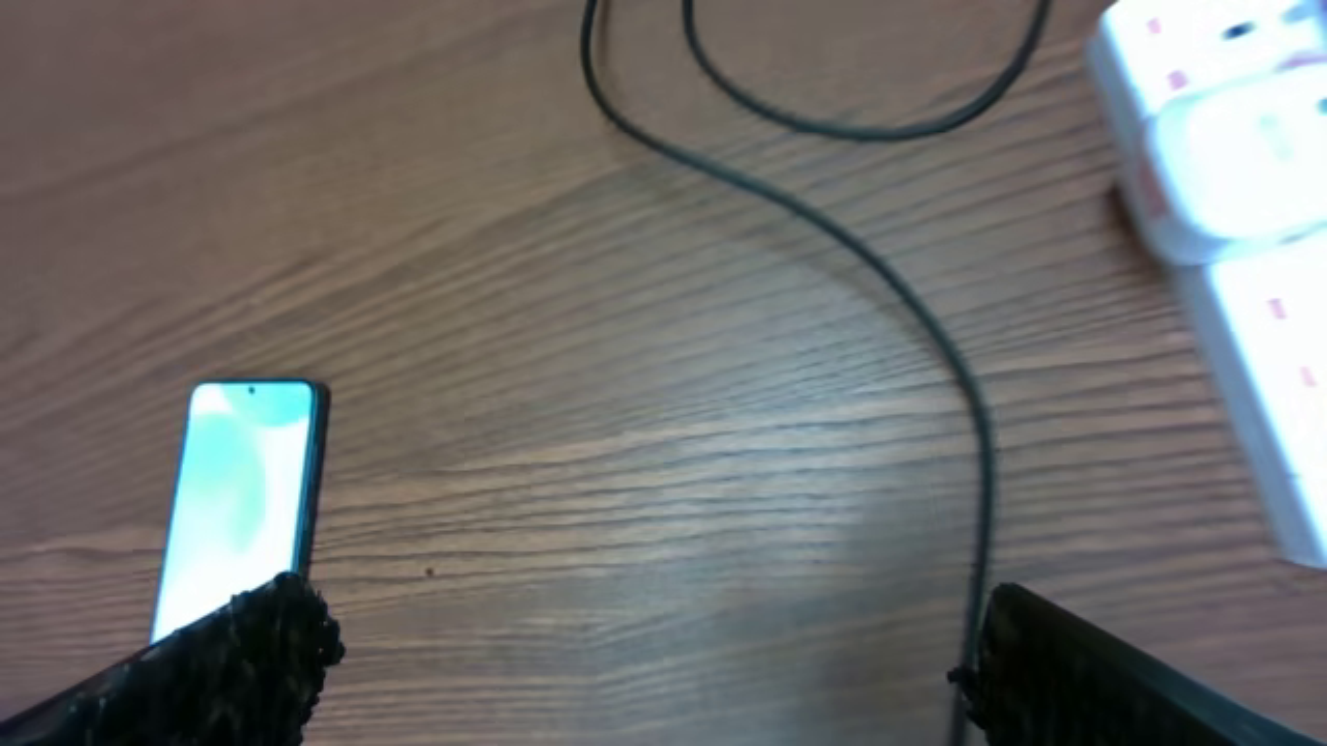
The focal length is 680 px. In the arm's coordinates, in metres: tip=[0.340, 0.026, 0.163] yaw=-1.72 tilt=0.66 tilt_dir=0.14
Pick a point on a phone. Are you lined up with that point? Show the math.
Phone: pixel (256, 423)
Going straight down, the gripper lands at: (755, 546)
Gap right in the picture ≈ -0.231 m
Gap up in the picture ≈ 0.052 m
Picture right, in the arm's axes = (cos(yaw), sin(yaw)) = (cos(-1.72), sin(-1.72)) = (-0.149, -0.989)
Picture up, in the arm's axes = (-sin(yaw), cos(yaw)) = (0.989, -0.149)
Move = gap right × picture right + gap up × picture up = -0.231 × (-0.149, -0.989) + 0.052 × (0.989, -0.149) = (0.086, 0.221) m
Goal = tip + move = (0.340, 0.026) + (0.086, 0.221) = (0.426, 0.247) m
Distance to move = √(0.086² + 0.221²) = 0.237 m
Lined up (within 0.02 m)? 0.237 ≥ 0.02, so no
